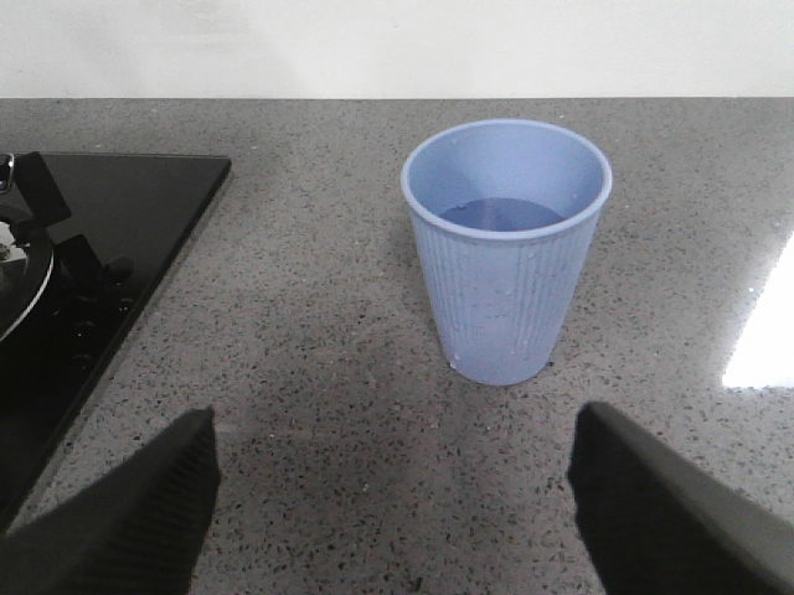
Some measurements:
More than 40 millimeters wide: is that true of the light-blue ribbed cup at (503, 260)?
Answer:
yep
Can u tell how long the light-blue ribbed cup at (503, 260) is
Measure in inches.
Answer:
around 4.5 inches
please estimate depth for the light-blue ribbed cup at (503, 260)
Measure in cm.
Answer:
around 22.2 centimeters
